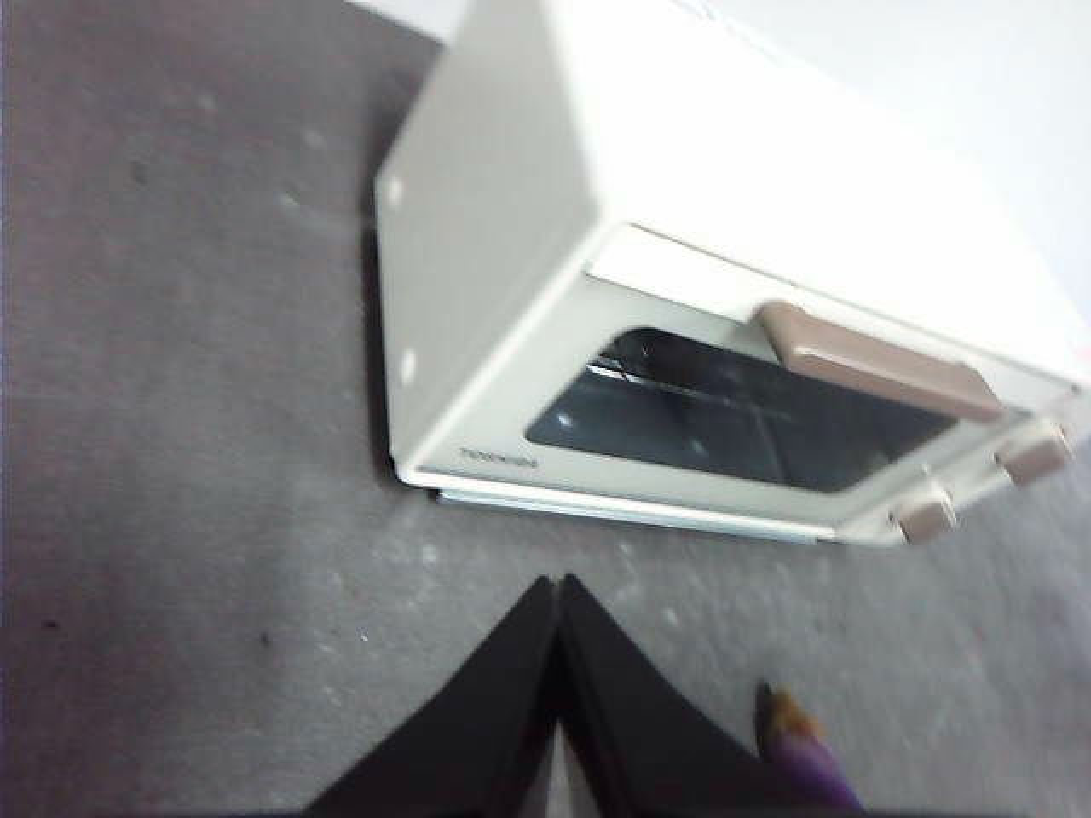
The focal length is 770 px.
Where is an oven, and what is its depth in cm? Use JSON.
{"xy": [682, 256], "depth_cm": 25.6}
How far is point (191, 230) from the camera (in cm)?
40.9
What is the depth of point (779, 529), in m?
0.485
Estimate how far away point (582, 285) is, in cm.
26.3
